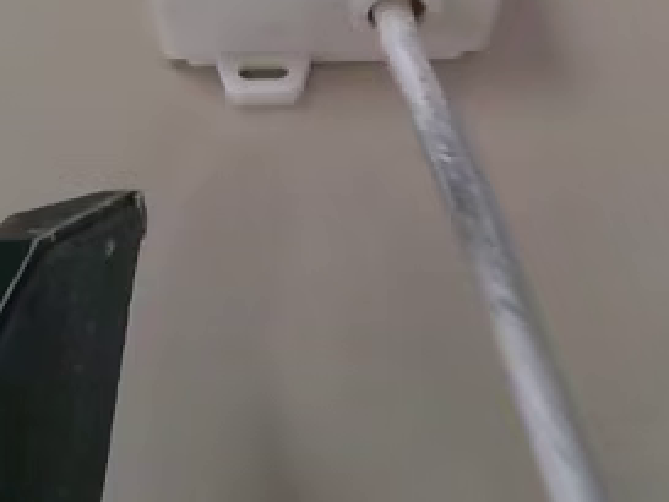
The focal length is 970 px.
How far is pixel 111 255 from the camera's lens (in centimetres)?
9.3

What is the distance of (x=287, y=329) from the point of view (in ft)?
0.477

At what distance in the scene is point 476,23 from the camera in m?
0.163

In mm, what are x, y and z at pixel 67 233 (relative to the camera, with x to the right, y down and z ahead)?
(-22, -2, 80)

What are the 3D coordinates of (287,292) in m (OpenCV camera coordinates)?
(-0.007, 0.006, 0.149)

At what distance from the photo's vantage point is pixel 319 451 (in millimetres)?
135

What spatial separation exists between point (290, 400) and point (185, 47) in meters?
0.063

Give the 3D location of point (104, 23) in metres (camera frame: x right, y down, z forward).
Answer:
(-0.042, -0.042, 0.174)

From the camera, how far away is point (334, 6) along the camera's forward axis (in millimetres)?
158

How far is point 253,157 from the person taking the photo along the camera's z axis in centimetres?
16.2

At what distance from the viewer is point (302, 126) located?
166mm

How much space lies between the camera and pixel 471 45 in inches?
6.60

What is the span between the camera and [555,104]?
171 mm
